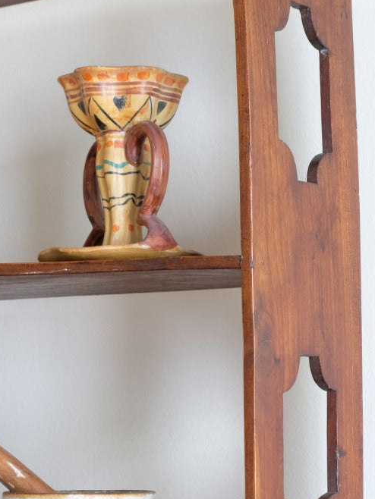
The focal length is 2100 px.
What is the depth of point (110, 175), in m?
2.30
